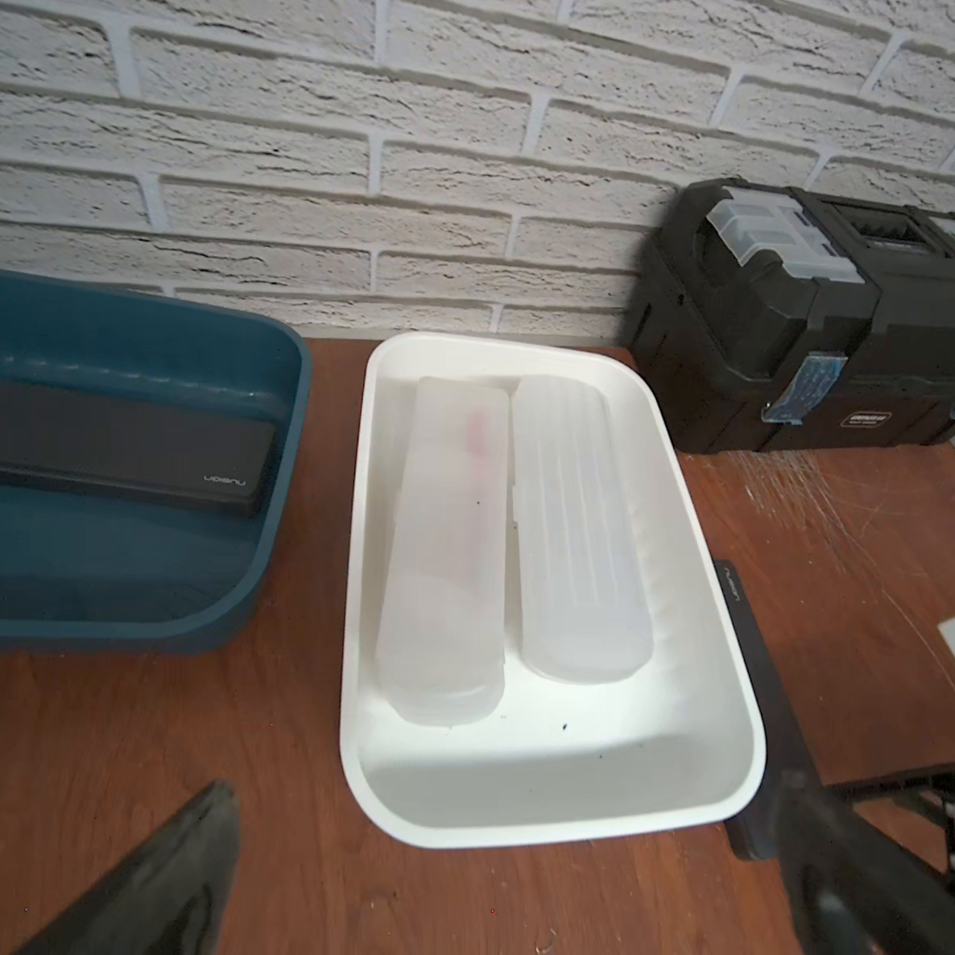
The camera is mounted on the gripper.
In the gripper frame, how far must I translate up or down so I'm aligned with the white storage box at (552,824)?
18 cm down
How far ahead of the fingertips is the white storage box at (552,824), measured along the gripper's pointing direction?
~11 cm
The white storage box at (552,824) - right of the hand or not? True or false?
True
